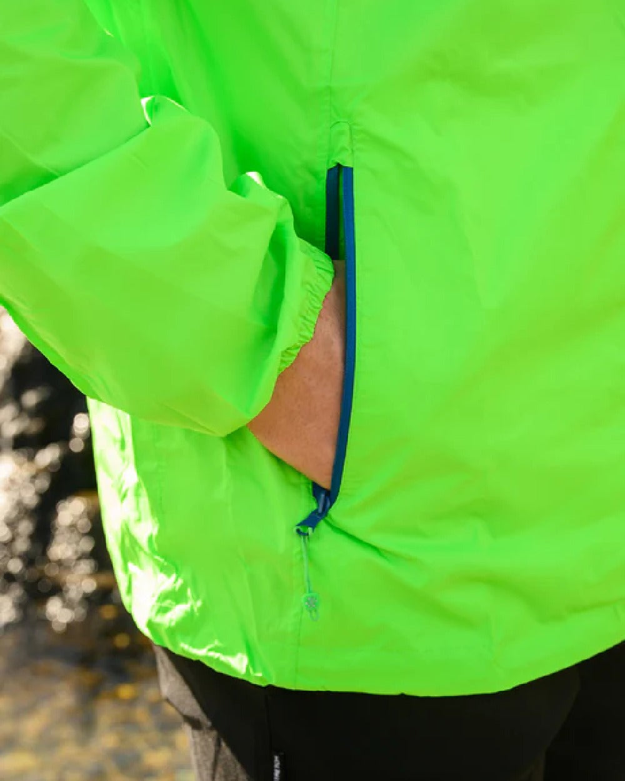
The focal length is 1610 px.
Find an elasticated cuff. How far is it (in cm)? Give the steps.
Pixel: (311, 300)
Edges: (283, 370), (324, 253)
Apparent size = √((324 − 283)² + (370 − 253)²) = 124 px
Physical size ≈ 5.7 cm
Depth = focal length × physical size / apparent size = 1610 × 5.7 / 124 = 74.0 cm
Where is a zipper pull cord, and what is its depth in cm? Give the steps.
Pixel: (309, 593)
Edges: (300, 528), (313, 620)
Apparent size = √((313 − 300)² + (620 − 528)²) = 93 px
Physical size ≈ 4.4 cm
Depth = focal length × physical size / apparent size = 1610 × 4.4 / 93 = 76.2 cm
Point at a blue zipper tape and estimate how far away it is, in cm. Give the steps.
Pixel: (352, 328)
Edges: (308, 534), (349, 169)
Apparent size = √((349 − 308)² + (534 − 169)²) = 367 px
Physical size ≈ 16.8 cm
Depth = focal length × physical size / apparent size = 1610 × 16.8 / 367 = 73.7 cm
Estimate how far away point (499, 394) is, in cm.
74.4
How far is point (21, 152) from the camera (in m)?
0.68
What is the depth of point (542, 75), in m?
0.73
